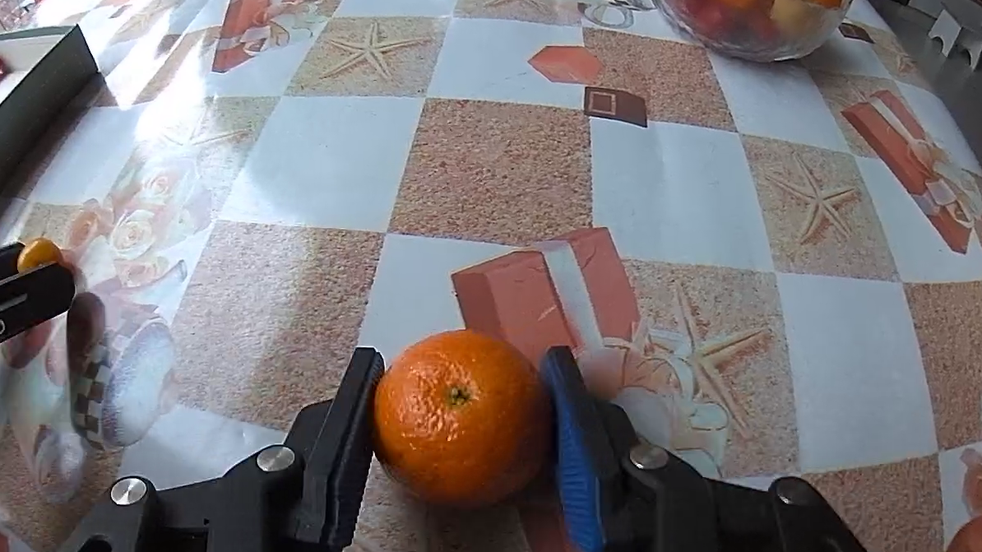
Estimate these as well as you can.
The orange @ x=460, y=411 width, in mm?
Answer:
Looks like 36 mm.
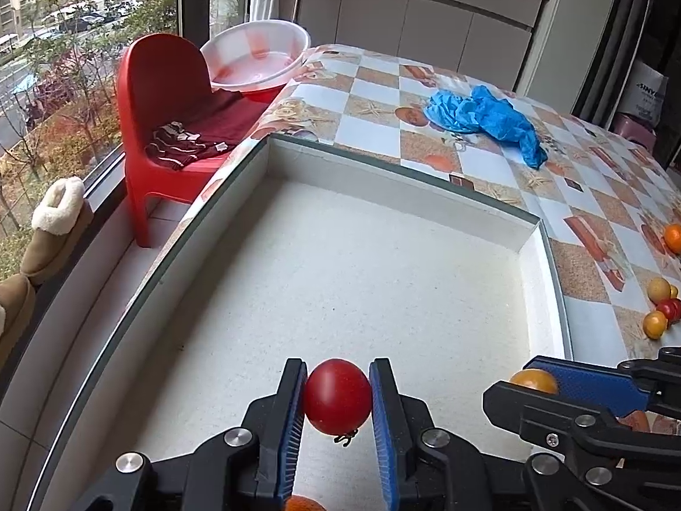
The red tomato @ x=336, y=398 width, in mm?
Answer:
Looks like 23 mm.
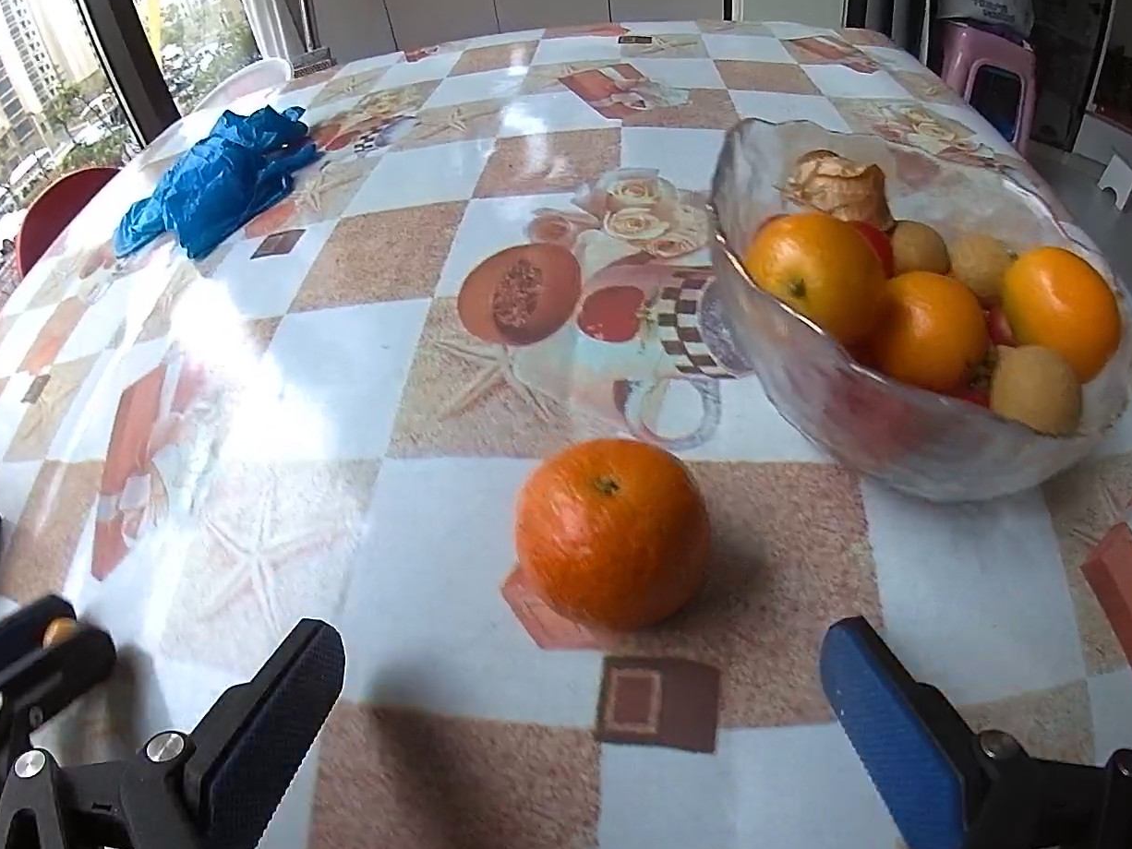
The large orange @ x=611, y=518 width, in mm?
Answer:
Looks like 37 mm.
